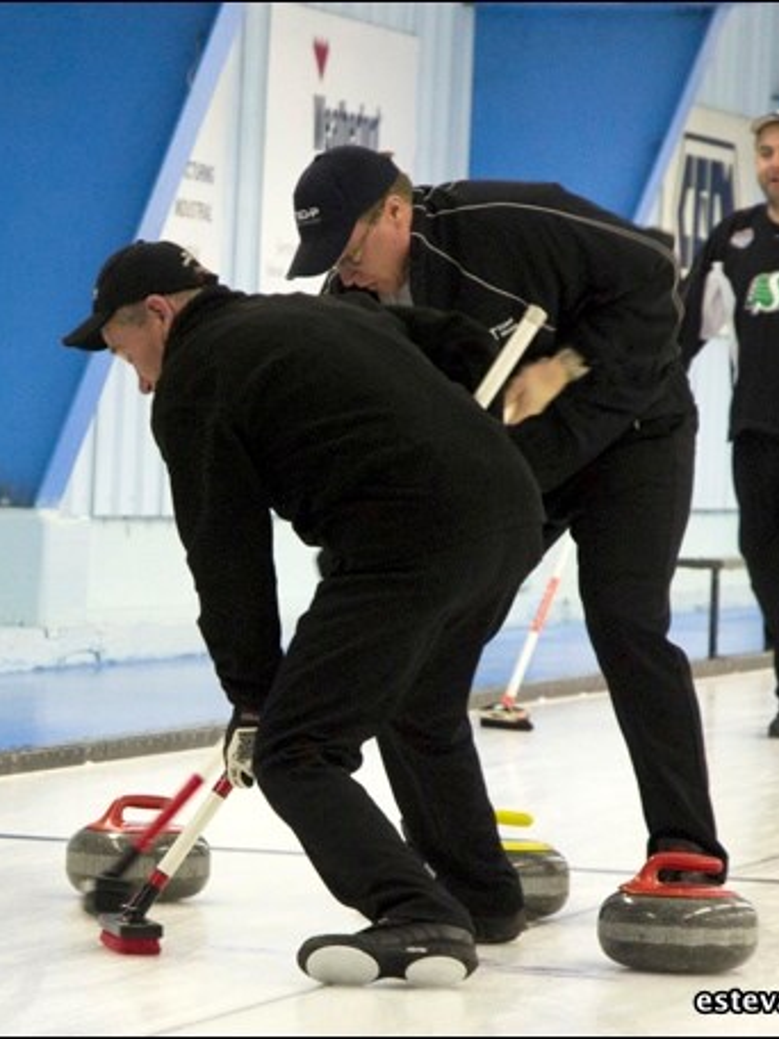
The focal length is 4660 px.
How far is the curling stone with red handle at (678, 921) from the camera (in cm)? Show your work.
Opposite edges: (597, 916), (758, 916)
Real span ~ 28.5 cm
Span in pixels = 758 - 597 = 161 px
Depth = focal length * real span / span in pixels = 4660 * 28.5 / 161 = 824.9 cm
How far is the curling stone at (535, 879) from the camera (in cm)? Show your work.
Opposite edges: (515, 838), (541, 920)
Real span ~ 17.0 cm
Span in pixels = sqrt((541 - 515)**2 + (920 - 838)**2) = 86 px
Depth = focal length * real span / span in pixels = 4660 * 17.0 / 86 = 921.2 cm
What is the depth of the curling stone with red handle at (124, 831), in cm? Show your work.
Opposite edges: (64, 852), (210, 852)
Real span ~ 29.5 cm
Span in pixels = 210 - 64 = 146 px
Depth = focal length * real span / span in pixels = 4660 * 29.5 / 146 = 941.6 cm
